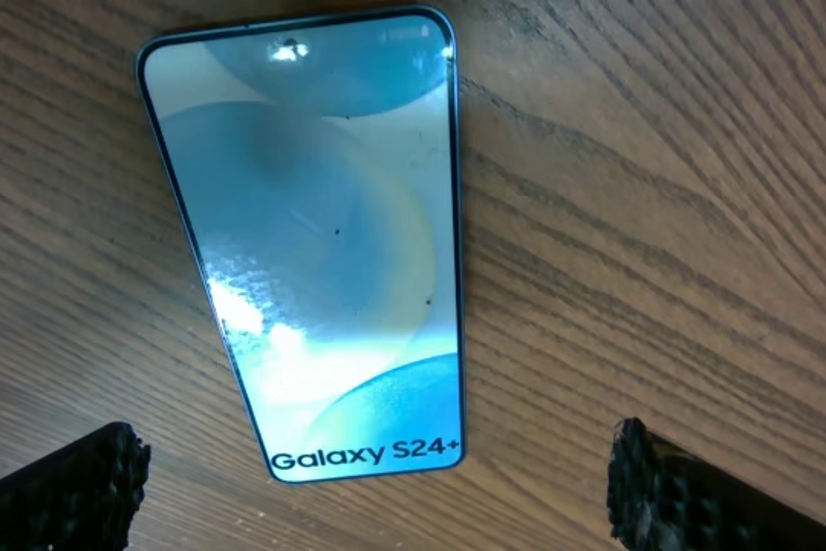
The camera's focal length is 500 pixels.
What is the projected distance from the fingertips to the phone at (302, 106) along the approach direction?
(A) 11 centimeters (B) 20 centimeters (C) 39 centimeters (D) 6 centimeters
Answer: (D) 6 centimeters
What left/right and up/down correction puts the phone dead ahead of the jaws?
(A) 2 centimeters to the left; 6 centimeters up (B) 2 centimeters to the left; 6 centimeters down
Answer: (A) 2 centimeters to the left; 6 centimeters up
